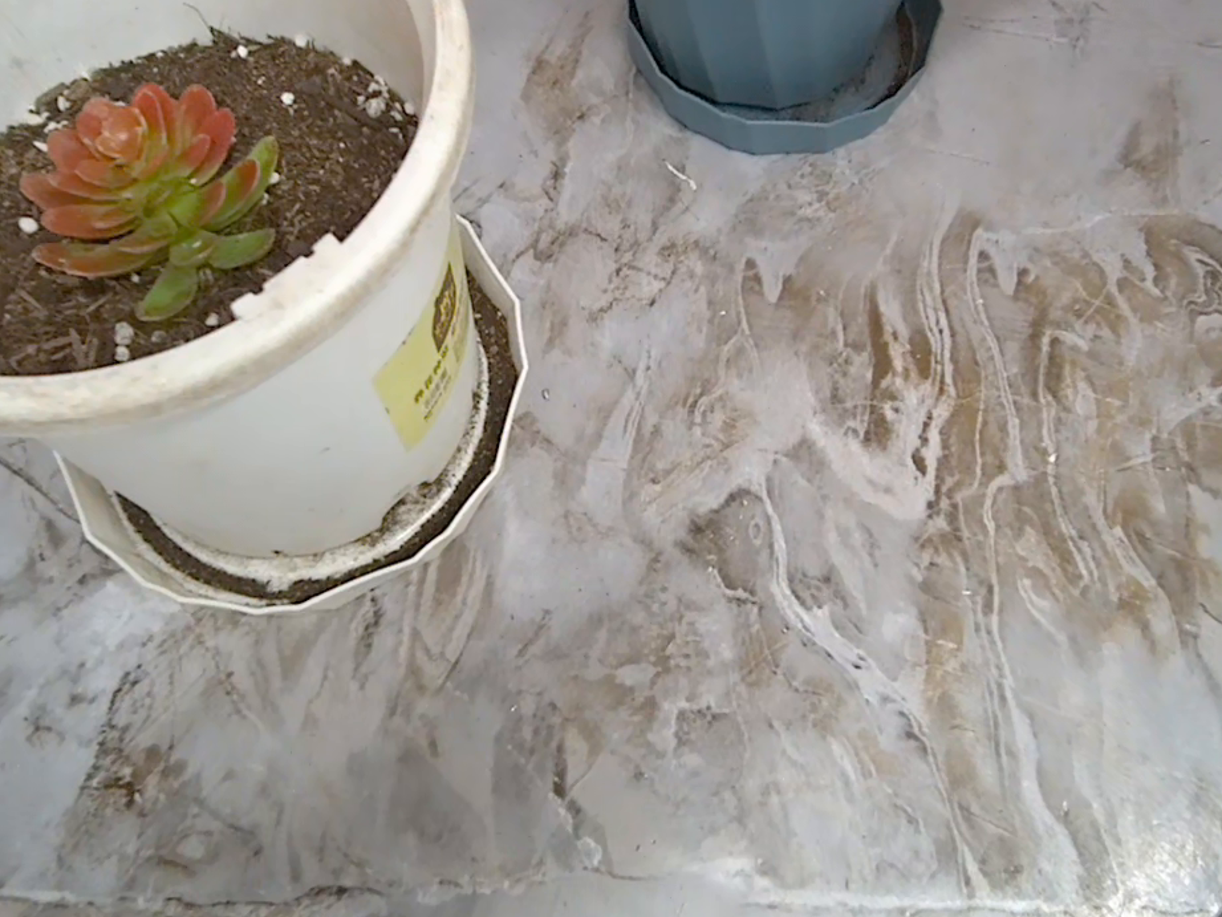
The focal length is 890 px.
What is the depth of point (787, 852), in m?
0.28
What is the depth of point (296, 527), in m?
0.28
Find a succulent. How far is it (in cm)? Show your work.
Position in the image: (135, 197)
Edge pixels: (111, 276), (211, 95)
Apparent span = √((211 - 111)² + (276 - 95)²) = 207 px
Actual span ≈ 5.3 cm
Distance from the camera = focal length · actual span / apparent span = 890 · 5.3 / 207 = 22.8 cm
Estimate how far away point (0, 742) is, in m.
0.29
